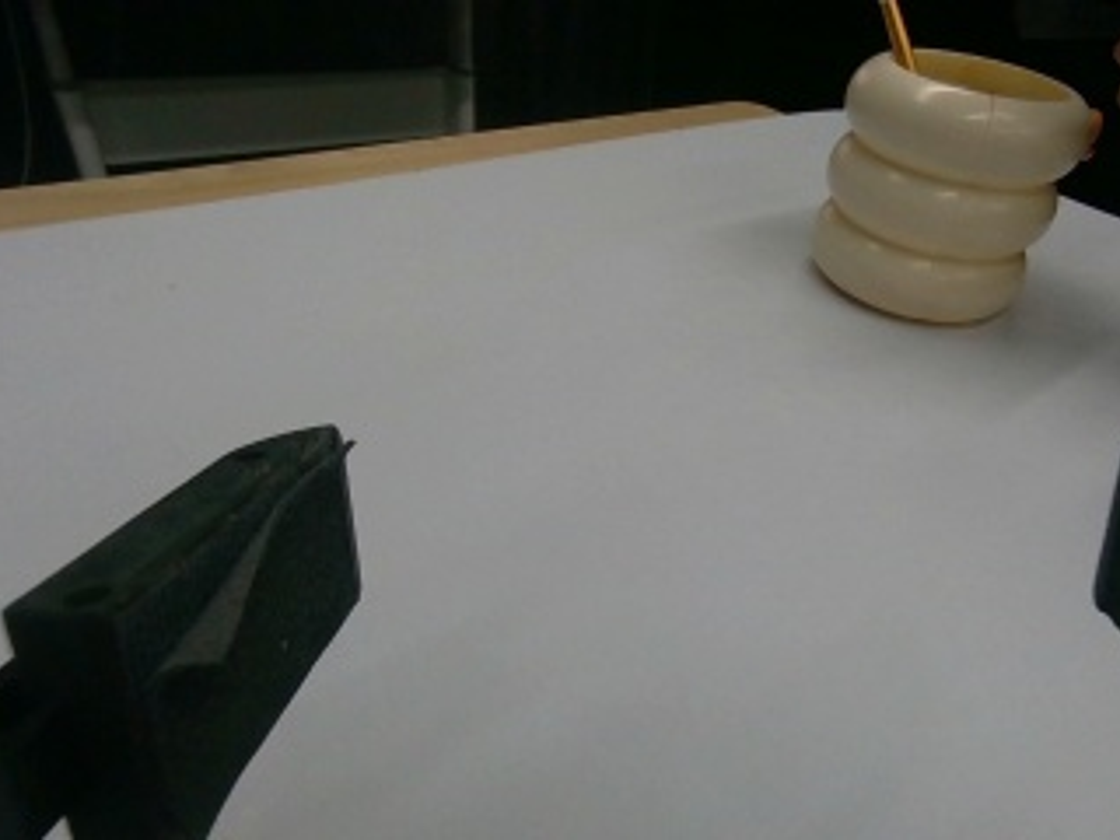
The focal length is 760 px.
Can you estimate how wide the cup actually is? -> 97 millimetres
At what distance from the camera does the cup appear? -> 292 millimetres
